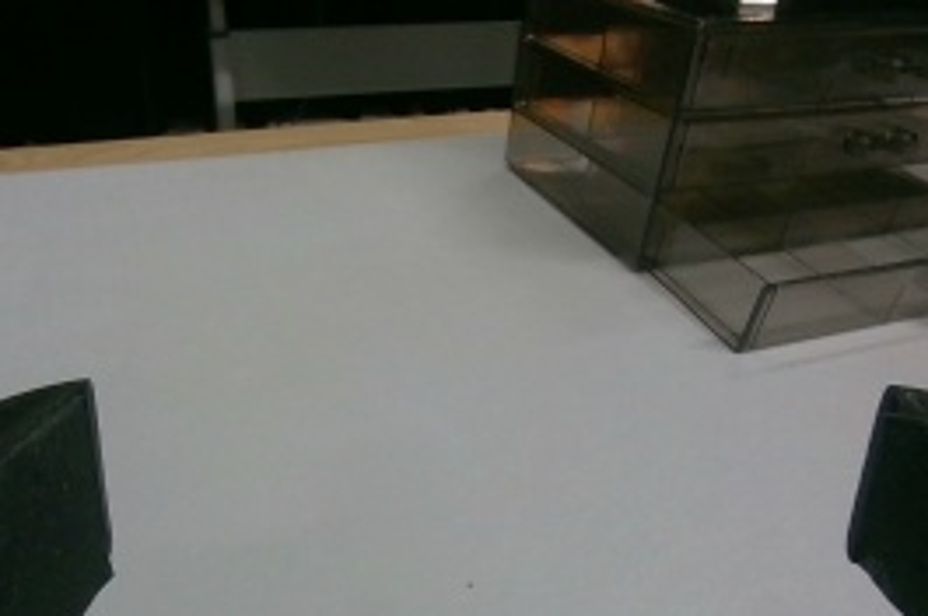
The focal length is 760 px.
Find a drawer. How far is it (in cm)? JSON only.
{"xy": [786, 68], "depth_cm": 30.8}
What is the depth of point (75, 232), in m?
0.351
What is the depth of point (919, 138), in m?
0.359
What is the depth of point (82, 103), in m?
1.522
